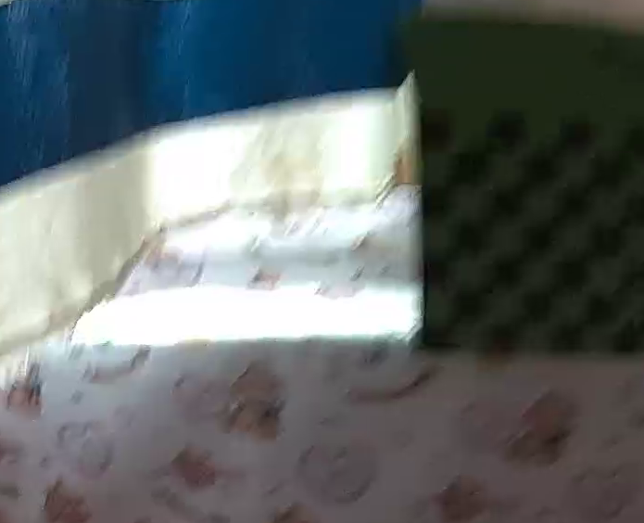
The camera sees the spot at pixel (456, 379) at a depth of 24cm.
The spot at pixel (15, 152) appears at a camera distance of 16cm.
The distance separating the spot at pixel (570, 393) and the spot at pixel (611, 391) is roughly 2cm.
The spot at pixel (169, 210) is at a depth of 24cm.
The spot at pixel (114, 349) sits 26cm from the camera.
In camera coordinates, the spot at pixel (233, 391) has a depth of 26cm.
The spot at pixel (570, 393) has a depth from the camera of 23cm.
